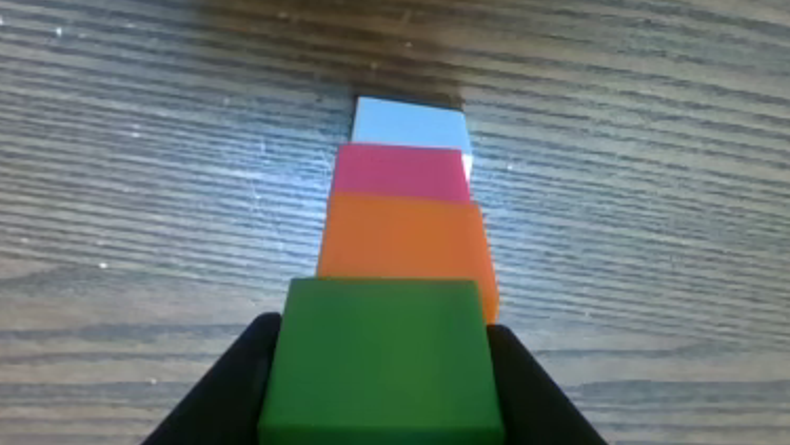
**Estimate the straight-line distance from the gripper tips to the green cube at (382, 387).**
Approximately 2.2 cm.

